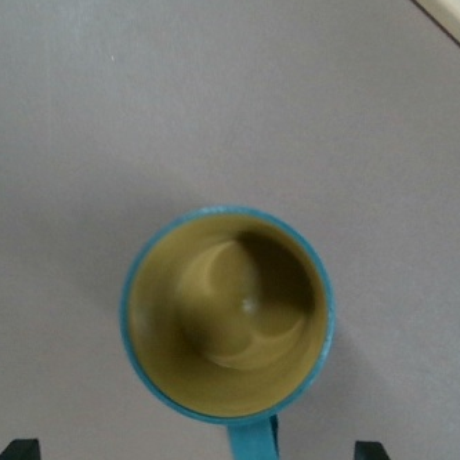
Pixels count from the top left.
To fit around the cup, the fingers should spread 3.1in.
The nearer to the camera, of the small handle and the cup, is the small handle.
The actual distance between the cup at <228, 308> and the small handle at <252, 439> is close to 3.9in.
